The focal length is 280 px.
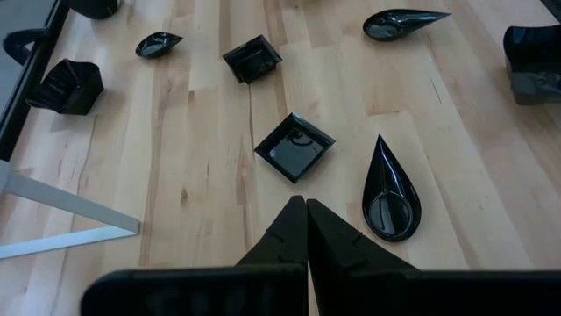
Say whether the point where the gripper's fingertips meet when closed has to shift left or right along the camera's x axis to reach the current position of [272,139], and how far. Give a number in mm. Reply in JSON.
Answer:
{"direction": "left", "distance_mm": 22}

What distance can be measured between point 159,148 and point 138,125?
5.8cm

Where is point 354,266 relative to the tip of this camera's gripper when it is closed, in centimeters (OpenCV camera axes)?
(0.5, 0.3, -5.0)

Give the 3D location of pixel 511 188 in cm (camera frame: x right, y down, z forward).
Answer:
(20.4, 2.5, 25.1)

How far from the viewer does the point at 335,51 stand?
0.365 meters

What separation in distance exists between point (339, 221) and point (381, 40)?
1.102ft

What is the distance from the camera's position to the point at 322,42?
37.7 centimetres

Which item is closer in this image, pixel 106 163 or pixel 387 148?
pixel 387 148

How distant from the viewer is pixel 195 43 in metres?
0.429

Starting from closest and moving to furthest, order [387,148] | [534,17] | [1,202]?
[387,148]
[534,17]
[1,202]

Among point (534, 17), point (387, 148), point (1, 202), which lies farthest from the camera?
point (1, 202)

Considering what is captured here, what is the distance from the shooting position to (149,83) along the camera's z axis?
1.346ft

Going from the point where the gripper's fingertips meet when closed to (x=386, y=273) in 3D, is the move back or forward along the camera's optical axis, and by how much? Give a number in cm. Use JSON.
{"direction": "back", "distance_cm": 6.5}

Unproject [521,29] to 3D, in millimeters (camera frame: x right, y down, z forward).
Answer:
(234, -129, 276)

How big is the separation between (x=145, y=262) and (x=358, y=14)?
40.3 centimetres

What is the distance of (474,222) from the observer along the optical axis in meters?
0.245

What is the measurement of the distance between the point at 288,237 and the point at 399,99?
0.287m

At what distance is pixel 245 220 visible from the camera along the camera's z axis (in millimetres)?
289

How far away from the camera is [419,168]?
27.6 centimetres

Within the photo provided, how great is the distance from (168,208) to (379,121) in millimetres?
250

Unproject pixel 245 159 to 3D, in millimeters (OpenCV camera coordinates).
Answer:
(-42, -1, 321)

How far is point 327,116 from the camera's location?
32.4 cm

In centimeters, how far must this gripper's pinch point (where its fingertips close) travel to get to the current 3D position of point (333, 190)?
17.9

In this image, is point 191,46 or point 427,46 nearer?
point 427,46

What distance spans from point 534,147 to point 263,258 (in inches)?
12.35

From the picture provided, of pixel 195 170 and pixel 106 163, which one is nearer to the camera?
pixel 195 170

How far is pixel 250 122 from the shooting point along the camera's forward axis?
34.2 centimetres
